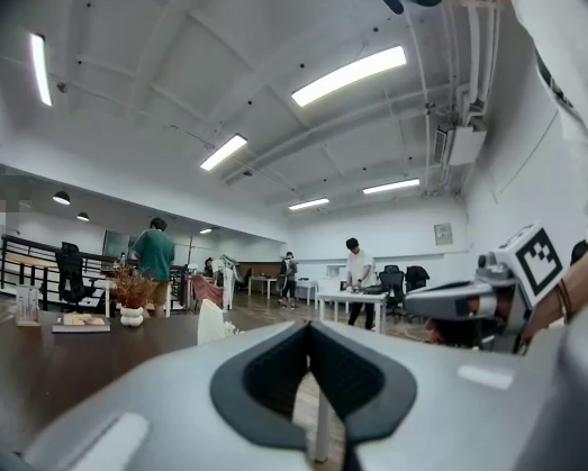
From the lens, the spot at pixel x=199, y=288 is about 126.8 in away.
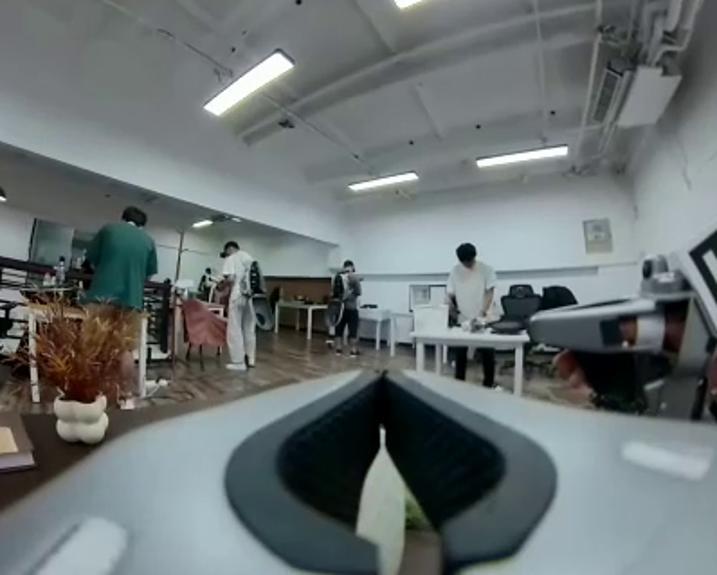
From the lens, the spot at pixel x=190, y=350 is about 134.2 in away.
